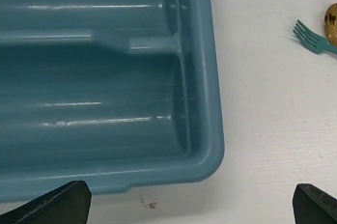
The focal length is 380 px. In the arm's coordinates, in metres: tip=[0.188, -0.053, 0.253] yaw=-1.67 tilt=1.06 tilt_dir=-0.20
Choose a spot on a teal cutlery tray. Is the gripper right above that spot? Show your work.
Teal cutlery tray: pixel (207, 53)
Where the gripper would land: (158, 202)
Gap right in the picture ≈ 0.035 m
Gap up in the picture ≈ 0.126 m
Picture right, in the arm's axes = (cos(yaw), sin(yaw)) = (cos(-1.67), sin(-1.67)) = (-0.099, -0.995)
Picture up, in the arm's axes = (-sin(yaw), cos(yaw)) = (0.995, -0.099)
Move = gap right × picture right + gap up × picture up = 0.035 × (-0.099, -0.995) + 0.126 × (0.995, -0.099) = (0.122, -0.047) m
Goal = tip + move = (0.188, -0.053) + (0.122, -0.047) = (0.310, -0.100) m
Distance to move = √(0.122² + (-0.047)²) = 0.131 m
Lined up (within 0.02 m)? 0.131 ≥ 0.02, so no
